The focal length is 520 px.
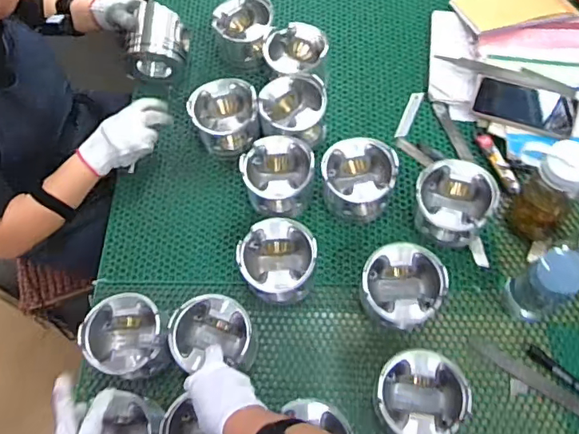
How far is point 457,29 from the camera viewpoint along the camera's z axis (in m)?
0.993

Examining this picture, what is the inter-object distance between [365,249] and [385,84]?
1.125 feet

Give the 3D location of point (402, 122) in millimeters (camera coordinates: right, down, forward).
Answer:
(208, -173, 948)

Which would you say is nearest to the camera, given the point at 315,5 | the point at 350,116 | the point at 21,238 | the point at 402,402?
the point at 402,402

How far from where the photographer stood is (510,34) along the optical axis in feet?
3.145

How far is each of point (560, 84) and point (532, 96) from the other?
0.153 m

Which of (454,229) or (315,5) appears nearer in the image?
(454,229)

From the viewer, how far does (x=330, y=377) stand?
77.7 centimetres

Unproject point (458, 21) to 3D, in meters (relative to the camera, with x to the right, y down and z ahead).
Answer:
(0.325, -0.378, 0.998)

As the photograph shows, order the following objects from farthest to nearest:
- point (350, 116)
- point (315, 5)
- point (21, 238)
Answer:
1. point (315, 5)
2. point (350, 116)
3. point (21, 238)

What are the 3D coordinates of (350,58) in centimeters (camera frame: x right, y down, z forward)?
(12.1, -31.2, 101.4)

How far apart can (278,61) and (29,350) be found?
999 millimetres

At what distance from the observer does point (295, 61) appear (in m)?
0.927

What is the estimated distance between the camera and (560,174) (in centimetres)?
68.8

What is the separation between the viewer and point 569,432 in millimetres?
721

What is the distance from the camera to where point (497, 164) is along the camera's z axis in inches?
34.40

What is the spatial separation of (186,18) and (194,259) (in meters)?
0.556

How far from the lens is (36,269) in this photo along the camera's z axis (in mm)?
1125

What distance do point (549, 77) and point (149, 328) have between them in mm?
811

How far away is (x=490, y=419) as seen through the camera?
0.742m

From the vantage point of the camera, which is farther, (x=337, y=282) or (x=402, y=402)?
(x=337, y=282)

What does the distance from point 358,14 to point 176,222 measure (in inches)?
22.55

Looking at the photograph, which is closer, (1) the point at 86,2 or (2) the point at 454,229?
(2) the point at 454,229
